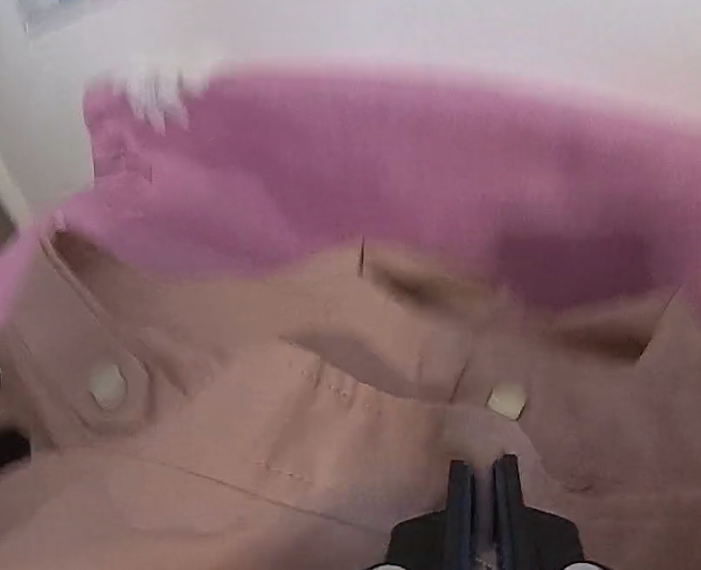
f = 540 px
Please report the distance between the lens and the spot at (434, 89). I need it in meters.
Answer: Maybe 0.233 m.
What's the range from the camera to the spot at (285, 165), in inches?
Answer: It's roughly 12.3 in from the lens.
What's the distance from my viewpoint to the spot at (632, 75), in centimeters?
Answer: The camera is 17.1 cm from the spot at (632, 75).
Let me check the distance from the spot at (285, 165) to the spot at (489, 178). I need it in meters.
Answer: That's roughly 0.134 m.
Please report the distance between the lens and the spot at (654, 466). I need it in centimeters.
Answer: The spot at (654, 466) sits about 12.2 cm away.
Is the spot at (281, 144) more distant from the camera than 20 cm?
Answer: yes
